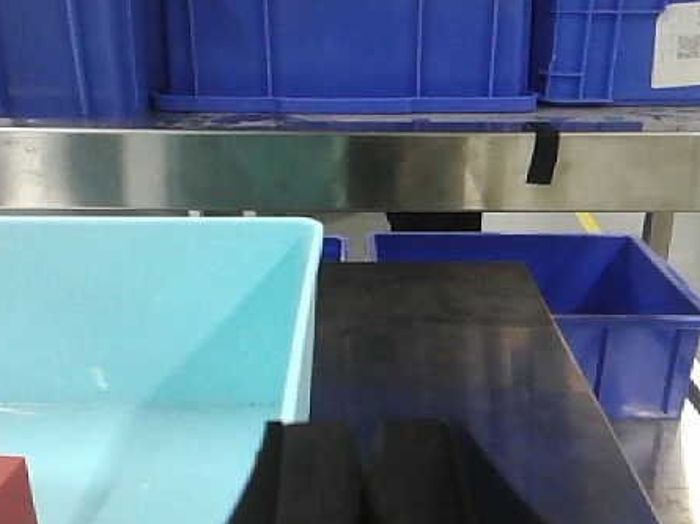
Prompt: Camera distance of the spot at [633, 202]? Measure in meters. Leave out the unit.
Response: 0.583

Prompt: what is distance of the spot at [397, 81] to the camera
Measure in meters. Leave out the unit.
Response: 0.736

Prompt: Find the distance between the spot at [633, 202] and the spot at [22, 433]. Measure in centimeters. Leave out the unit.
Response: 44.0

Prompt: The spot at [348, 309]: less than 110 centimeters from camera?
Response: Yep.

